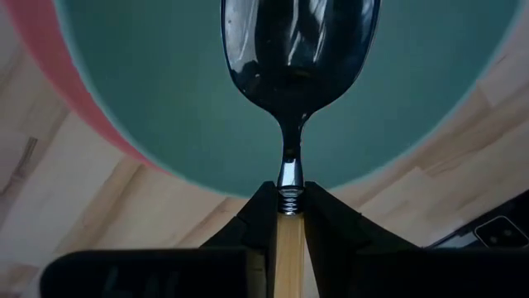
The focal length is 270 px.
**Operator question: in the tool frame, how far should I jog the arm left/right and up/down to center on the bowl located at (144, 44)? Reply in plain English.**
Shift 5.8 cm left and 5.9 cm up.

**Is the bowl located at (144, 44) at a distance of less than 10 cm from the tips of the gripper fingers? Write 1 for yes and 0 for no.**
1

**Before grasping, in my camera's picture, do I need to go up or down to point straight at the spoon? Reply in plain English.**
Camera frame says up.

